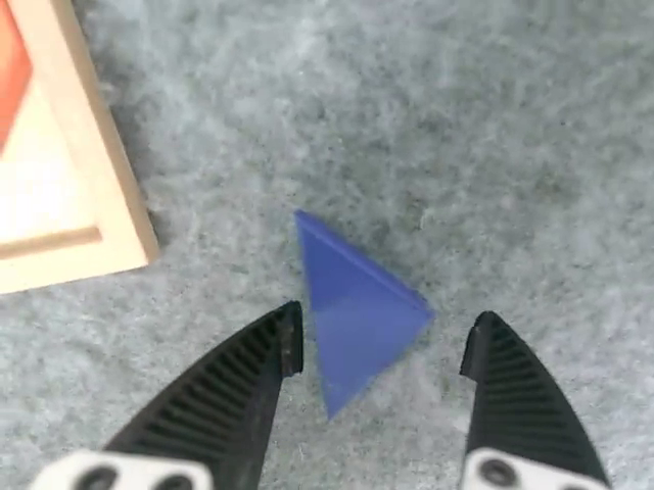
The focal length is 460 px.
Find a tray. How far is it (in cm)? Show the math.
Location: (97, 143)
Endpoints: (79, 28), (79, 279)
Apparent size = 279 - 28 = 251 px
True size ≈ 6.7 cm
Distance from the camera = focal length * true size / apparent size = 460 * 6.7 / 251 = 12.3 cm
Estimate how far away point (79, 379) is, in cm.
15.4
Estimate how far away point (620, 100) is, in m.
0.124
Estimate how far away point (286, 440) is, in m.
0.164
